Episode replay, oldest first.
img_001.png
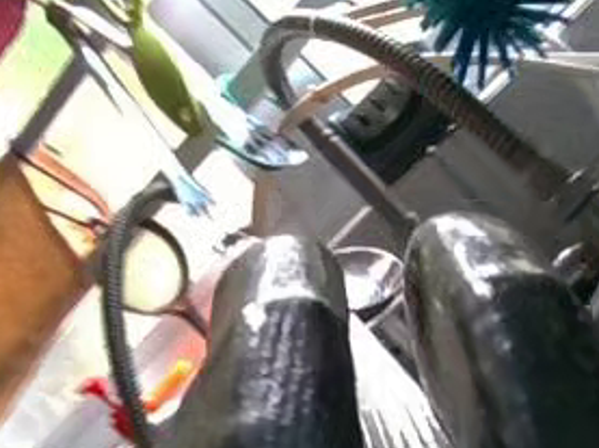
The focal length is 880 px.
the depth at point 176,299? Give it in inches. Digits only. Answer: 26.4
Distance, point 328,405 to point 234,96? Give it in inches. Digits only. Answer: 20.5
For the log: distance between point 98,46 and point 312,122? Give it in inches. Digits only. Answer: 6.6
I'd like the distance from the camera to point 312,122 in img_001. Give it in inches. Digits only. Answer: 21.3
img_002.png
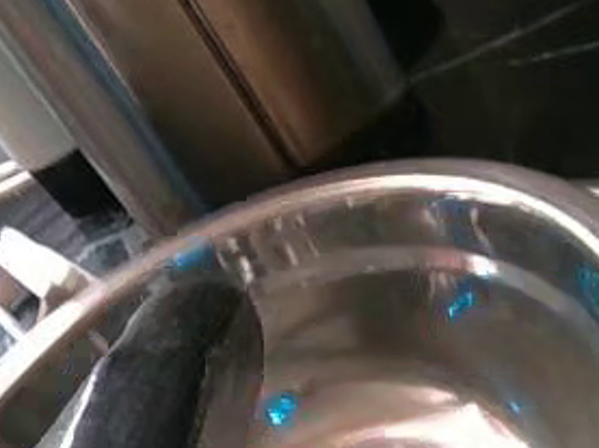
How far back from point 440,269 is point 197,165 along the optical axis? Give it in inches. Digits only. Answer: 4.7
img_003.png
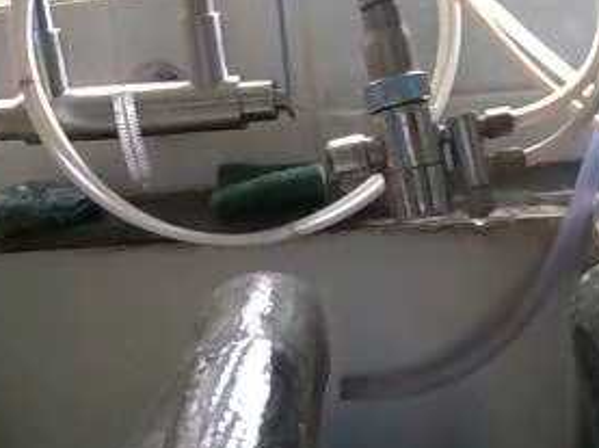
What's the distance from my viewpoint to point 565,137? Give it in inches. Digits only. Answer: 12.5
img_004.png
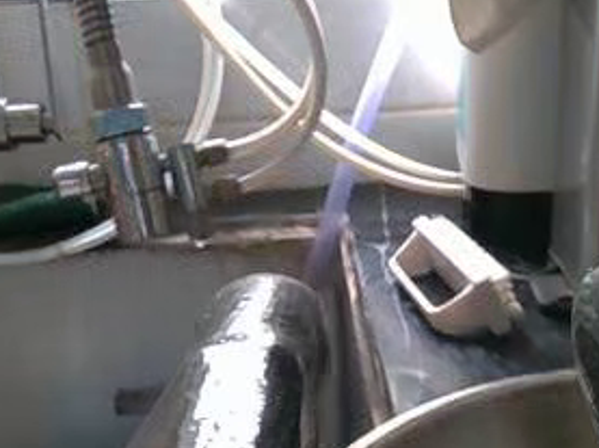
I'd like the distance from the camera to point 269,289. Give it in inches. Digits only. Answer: 3.5
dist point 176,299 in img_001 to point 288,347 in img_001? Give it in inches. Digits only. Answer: 24.1
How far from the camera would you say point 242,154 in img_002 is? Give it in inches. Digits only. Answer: 11.1
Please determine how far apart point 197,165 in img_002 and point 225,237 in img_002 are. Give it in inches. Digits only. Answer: 4.2
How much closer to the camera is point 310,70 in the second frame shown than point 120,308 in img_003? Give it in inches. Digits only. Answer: 9.4
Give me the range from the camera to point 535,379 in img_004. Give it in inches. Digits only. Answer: 8.3
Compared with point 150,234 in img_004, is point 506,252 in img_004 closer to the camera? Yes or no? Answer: no
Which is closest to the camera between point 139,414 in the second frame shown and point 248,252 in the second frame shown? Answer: point 139,414 in the second frame shown
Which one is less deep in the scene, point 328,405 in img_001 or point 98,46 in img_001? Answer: point 328,405 in img_001
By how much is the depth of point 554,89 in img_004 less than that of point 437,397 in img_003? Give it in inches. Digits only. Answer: 4.4
